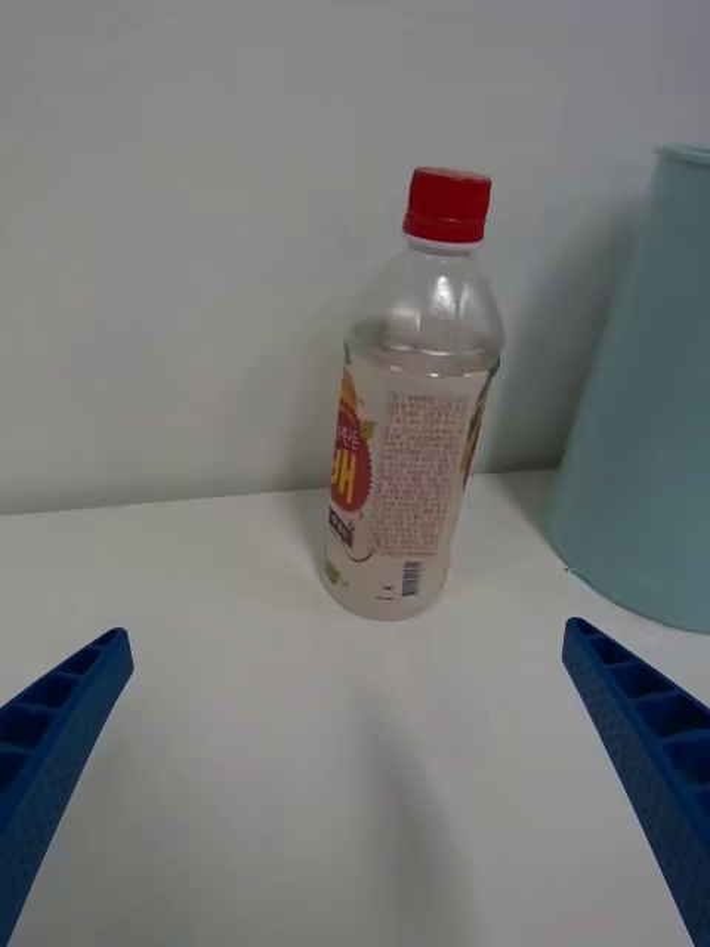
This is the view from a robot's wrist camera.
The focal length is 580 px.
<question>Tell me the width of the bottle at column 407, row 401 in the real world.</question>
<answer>6.3 centimetres</answer>
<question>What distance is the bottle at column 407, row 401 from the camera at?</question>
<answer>23.4 centimetres</answer>
